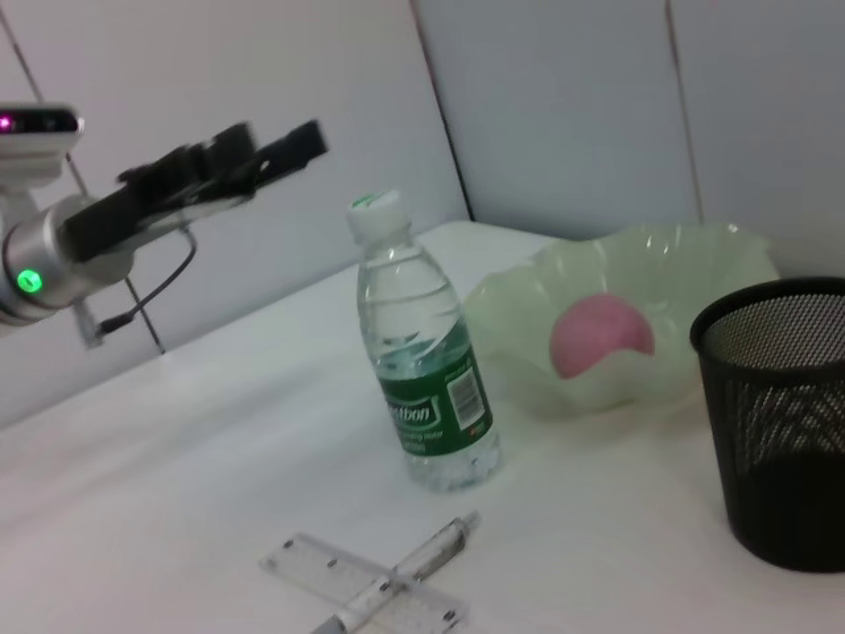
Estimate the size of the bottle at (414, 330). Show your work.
Real size ≈ 17.9 cm
Edges: (376, 194), (458, 488)
Size in the image = sqrt((458 - 376)^2 + (488 - 194)^2) = 305 px
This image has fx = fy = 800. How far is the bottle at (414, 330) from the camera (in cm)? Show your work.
Depth = focal length * real size / size in the image = 800 * 17.9 / 305 = 47.0 cm
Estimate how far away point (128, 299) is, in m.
0.823
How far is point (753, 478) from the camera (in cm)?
34.4
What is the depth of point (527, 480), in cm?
46.6
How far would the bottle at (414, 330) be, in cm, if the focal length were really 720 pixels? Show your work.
Depth = focal length * real size / size in the image = 720 * 17.9 / 305 = 42.3 cm
